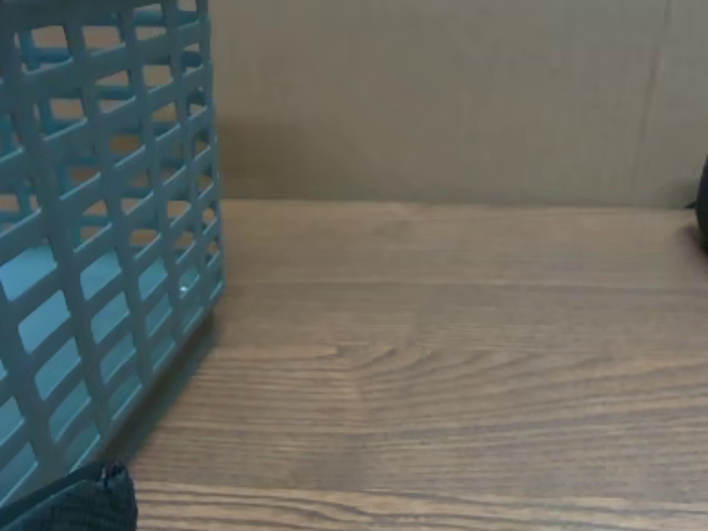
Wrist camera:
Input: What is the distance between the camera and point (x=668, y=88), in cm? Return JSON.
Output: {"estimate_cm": 52.6}
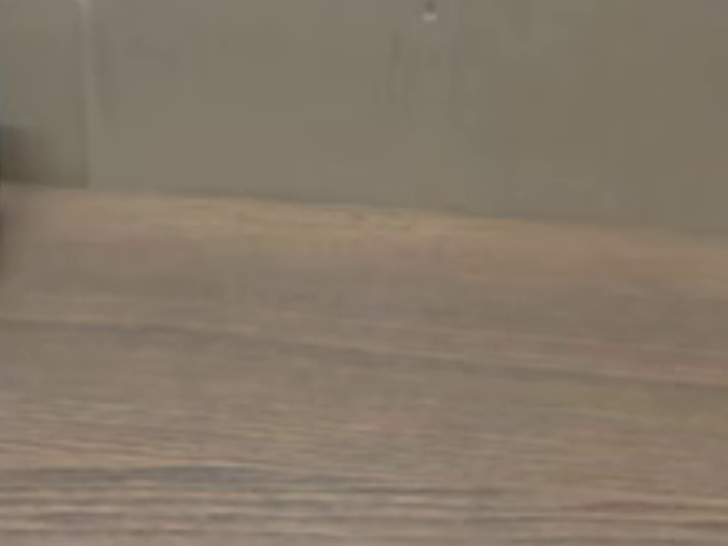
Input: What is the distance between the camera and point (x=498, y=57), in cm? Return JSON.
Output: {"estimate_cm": 60.2}
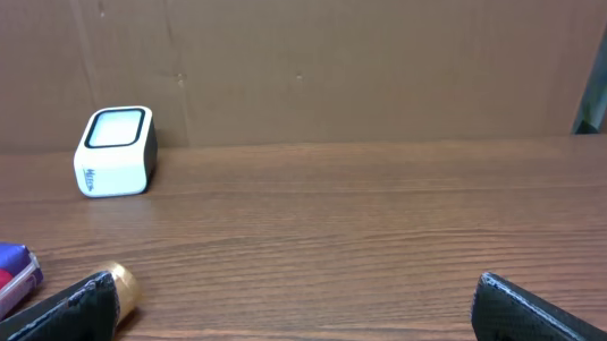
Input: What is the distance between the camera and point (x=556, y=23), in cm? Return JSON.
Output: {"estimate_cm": 56.8}
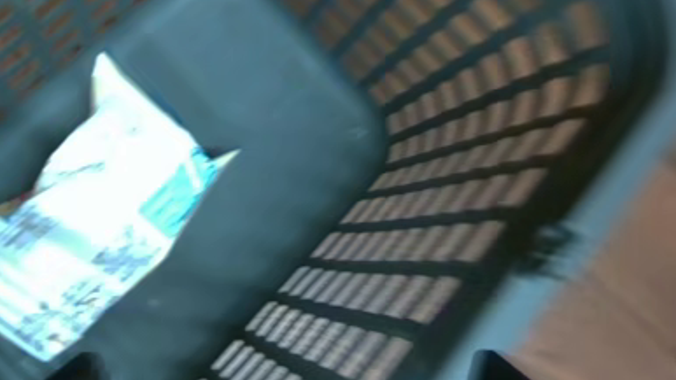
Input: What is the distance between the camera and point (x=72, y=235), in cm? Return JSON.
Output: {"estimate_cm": 36.0}
